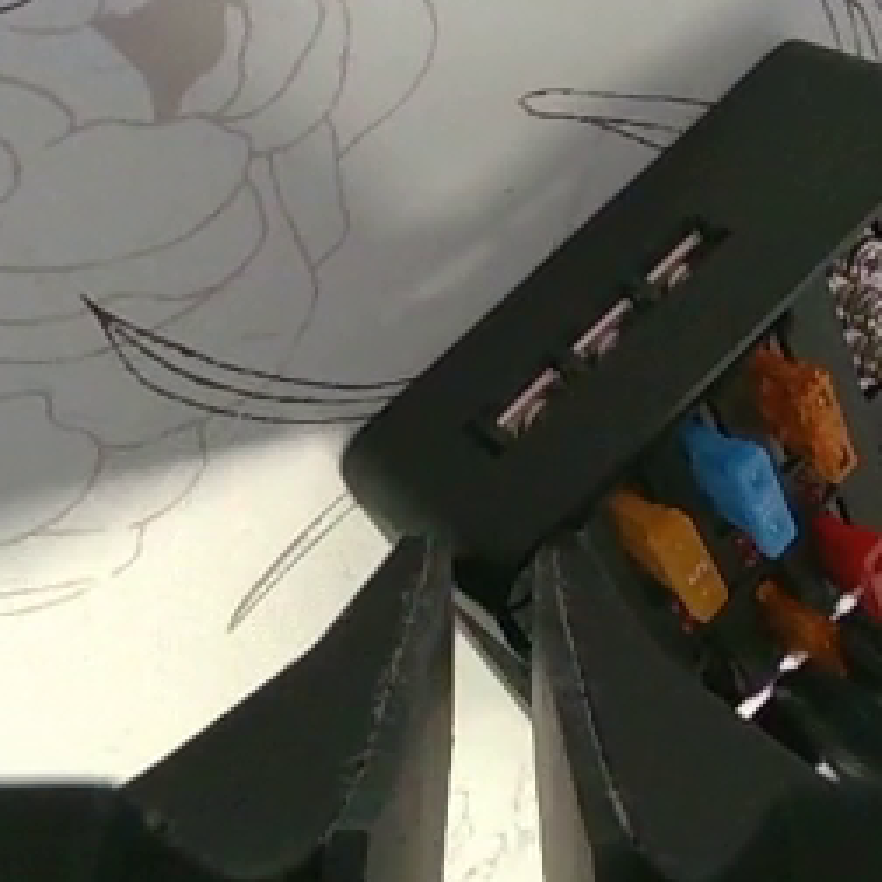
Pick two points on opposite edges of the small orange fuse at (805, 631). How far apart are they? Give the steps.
True span ≈ 1.5 cm
Edge pixels: (758, 600), (846, 659)
Apparent span = √((846 - 758)² + (659 - 600)²) = 106 px
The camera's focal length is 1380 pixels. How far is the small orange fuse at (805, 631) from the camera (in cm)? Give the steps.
Depth = focal length · true span / apparent span = 1380 · 1.5 / 106 = 19.5 cm
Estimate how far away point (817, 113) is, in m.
0.170
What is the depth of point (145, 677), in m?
0.163
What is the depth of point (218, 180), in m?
0.141
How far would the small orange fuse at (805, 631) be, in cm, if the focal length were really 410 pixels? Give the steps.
Depth = focal length · true span / apparent span = 410 · 1.5 / 106 = 5.8 cm
